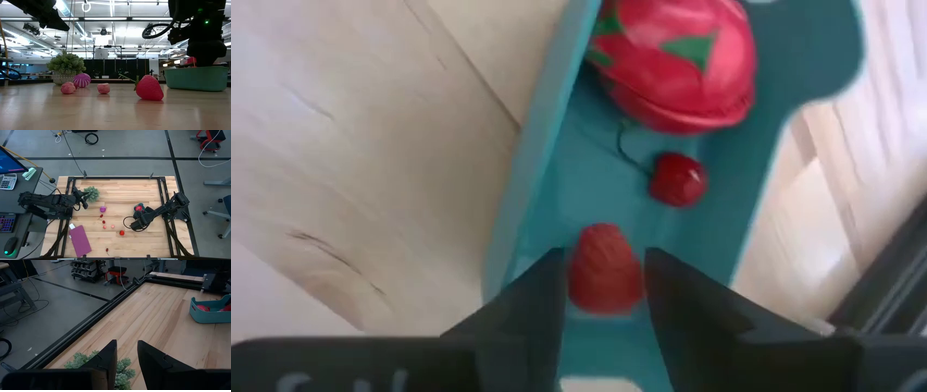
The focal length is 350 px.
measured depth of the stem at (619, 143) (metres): 0.149
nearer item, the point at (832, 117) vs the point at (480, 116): point at (480, 116)
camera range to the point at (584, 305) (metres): 0.104
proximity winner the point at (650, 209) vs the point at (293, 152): point at (293, 152)
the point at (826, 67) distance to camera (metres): 0.125
